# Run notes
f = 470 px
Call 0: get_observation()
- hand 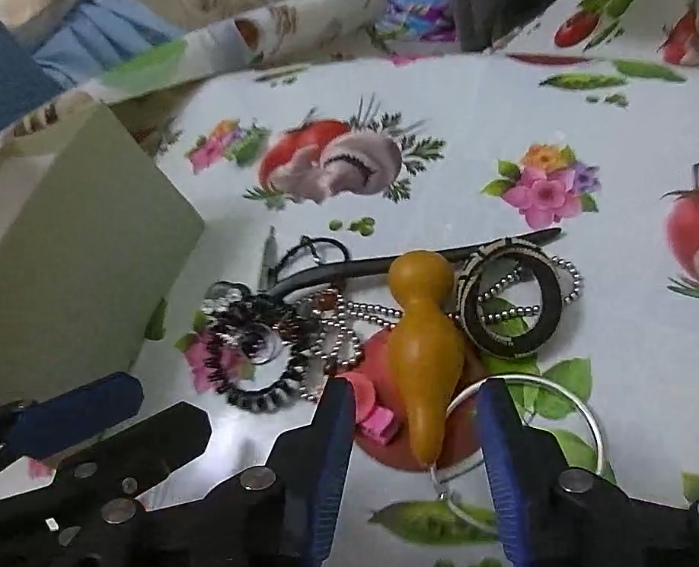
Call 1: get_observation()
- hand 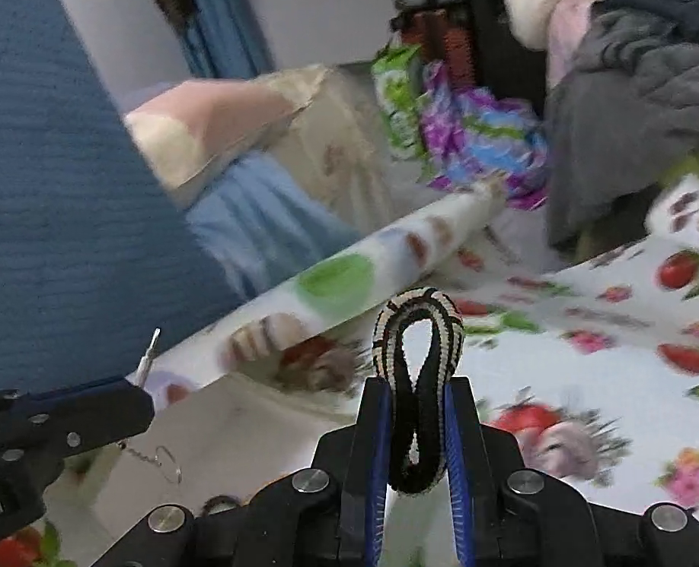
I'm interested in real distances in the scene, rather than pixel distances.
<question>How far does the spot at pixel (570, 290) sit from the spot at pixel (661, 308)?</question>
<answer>roughly 16.2cm</answer>
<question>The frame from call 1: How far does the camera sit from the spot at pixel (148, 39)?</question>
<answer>200.6cm.</answer>
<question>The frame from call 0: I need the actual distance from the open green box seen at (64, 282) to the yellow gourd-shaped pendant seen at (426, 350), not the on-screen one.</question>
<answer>About 17.7cm.</answer>
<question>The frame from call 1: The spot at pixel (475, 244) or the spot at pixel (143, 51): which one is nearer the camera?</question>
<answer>That's the spot at pixel (475, 244).</answer>
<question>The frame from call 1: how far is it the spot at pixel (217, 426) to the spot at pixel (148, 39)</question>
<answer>About 227.3cm.</answer>
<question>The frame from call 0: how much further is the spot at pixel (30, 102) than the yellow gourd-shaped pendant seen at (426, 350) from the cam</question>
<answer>Roughly 23.2cm.</answer>
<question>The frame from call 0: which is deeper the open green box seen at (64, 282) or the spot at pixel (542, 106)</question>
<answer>The spot at pixel (542, 106) is deeper.</answer>
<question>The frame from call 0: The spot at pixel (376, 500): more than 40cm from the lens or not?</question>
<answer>No.</answer>
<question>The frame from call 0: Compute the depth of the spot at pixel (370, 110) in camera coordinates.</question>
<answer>That's 28.4cm.</answer>
